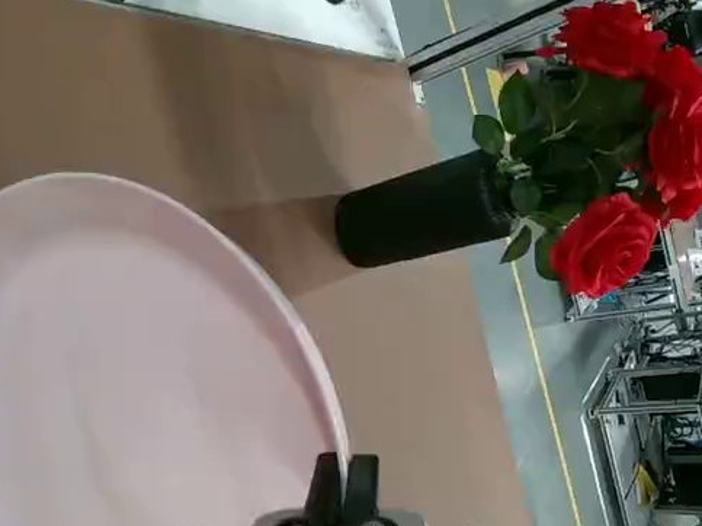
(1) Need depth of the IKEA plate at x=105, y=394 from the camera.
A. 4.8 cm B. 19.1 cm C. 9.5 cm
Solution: B
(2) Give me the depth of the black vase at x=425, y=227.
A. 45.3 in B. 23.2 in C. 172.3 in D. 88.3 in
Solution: B
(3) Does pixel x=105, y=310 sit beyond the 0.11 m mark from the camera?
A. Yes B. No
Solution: A
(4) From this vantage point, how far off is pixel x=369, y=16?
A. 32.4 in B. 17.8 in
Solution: A
